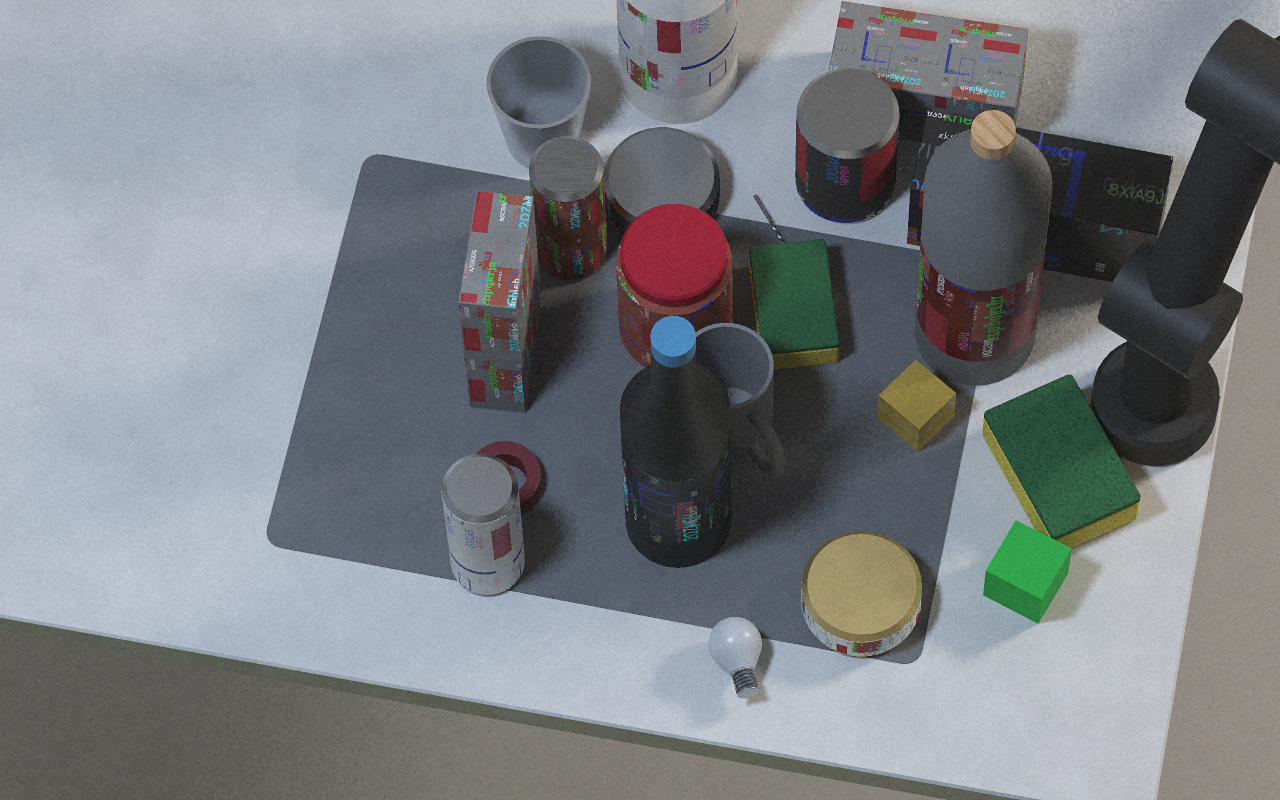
How far is the bulb located at (737, 652) from me, looking through this camera?
(a) 7 feet (b) 4 feet (c) 12 feet
Answer: (c) 12 feet
For this image, determine the depth of the cup located at (538, 93).
(a) 13 feet (b) 50 feet (c) 100 feet (d) 25 feet
Answer: (a) 13 feet
depth of the cube located at (1027, 571)
(a) 52 feet (b) 108 feet (c) 12 feet (d) 25 feet
Answer: (c) 12 feet
Please tell me the depth of the block located at (916, 405) as seen from the camera.
(a) 12 feet (b) 6 feet
Answer: (a) 12 feet
Estimate depth: the surface at (934, 718).
(a) 45 feet (b) 12 feet (c) 6 feet (d) 23 feet
Answer: (b) 12 feet
